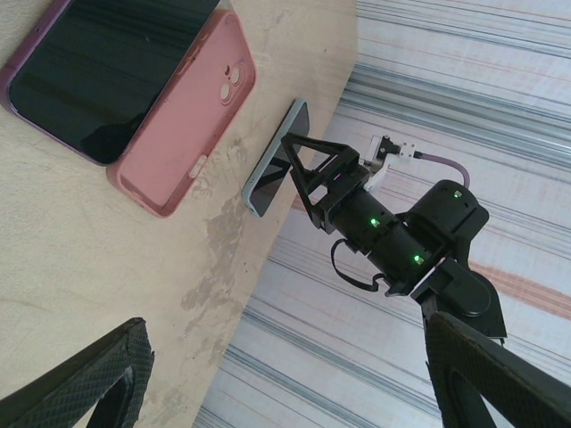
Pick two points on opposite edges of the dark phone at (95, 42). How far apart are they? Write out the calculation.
Physical size ≈ 6.8 cm
Edge pixels: (58, 18), (163, 86)
Size in pixels = √((163 − 58)² + (86 − 18)²) = 125 px
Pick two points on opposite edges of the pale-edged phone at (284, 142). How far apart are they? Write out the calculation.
Physical size ≈ 15.4 cm
Edge pixels: (249, 209), (306, 103)
Size in pixels = √((306 − 249)² + (209 − 103)²) = 120 px
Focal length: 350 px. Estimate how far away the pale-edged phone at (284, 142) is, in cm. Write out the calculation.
Depth = focal length × physical size / size in pixels = 350 × 15.4 / 120 = 44.9 cm
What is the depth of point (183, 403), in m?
0.471
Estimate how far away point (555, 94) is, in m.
0.507
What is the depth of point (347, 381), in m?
0.572
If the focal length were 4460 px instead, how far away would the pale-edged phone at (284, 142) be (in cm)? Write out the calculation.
Depth = focal length × physical size / size in pixels = 4460 × 15.4 / 120 = 572.4 cm
